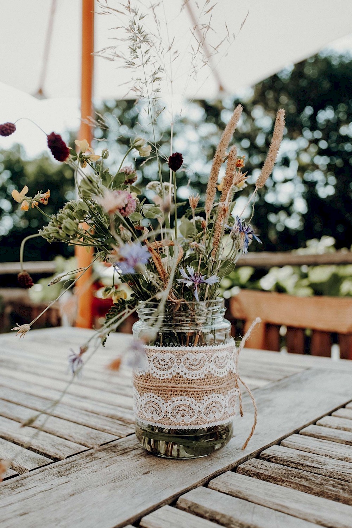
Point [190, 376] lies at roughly 61 cm from the camera.
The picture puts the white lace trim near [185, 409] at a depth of 60 cm.
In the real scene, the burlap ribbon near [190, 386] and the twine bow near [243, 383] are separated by 5 cm, point to point.
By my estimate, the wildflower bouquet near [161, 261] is 60 cm from the camera.
